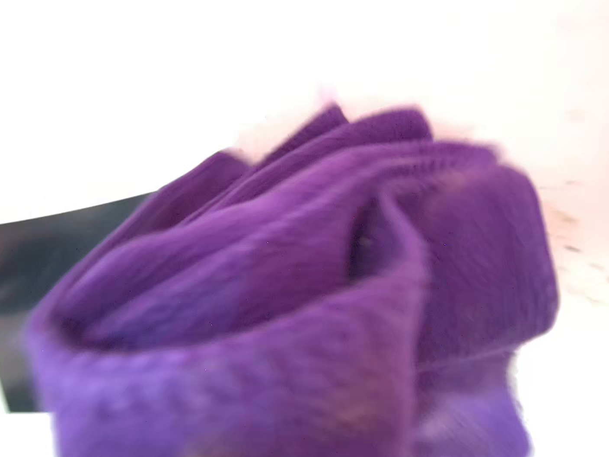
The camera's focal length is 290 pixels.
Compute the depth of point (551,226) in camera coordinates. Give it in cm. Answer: 13.4cm
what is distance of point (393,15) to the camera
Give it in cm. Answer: 13.4cm
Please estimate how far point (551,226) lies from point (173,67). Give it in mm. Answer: 207mm
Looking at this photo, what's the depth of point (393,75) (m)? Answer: 0.138m
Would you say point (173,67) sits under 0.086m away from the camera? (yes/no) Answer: no
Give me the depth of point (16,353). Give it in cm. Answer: 22.6cm
